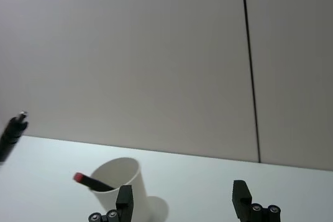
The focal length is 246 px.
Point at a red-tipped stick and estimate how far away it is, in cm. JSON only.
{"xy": [88, 180], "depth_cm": 35.4}
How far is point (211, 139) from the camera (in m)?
0.533
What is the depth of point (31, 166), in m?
0.700
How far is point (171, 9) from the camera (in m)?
0.424
